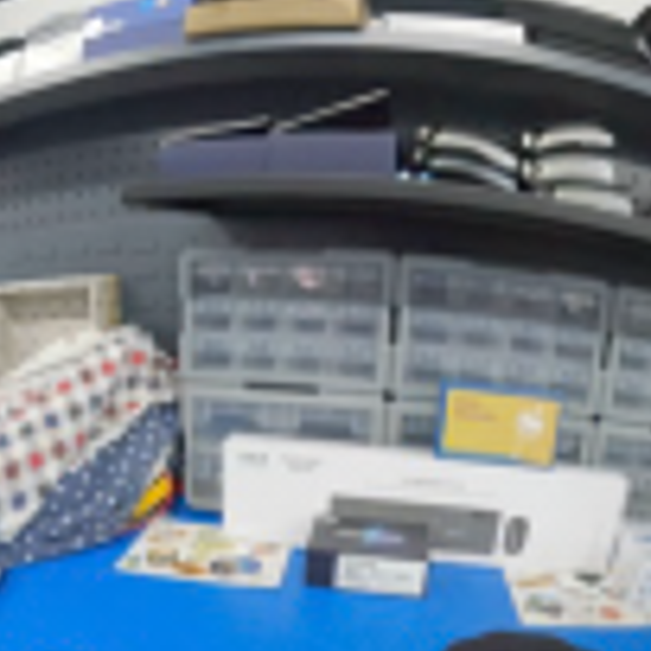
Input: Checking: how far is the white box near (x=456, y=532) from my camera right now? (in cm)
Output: 67.0 cm
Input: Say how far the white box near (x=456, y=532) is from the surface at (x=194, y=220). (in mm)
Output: 646 mm
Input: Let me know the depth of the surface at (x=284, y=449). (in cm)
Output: 69.6 cm
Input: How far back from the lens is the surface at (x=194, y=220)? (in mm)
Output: 928 mm
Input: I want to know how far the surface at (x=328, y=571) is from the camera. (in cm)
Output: 59.9 cm
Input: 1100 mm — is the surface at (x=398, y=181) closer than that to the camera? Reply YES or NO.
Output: YES
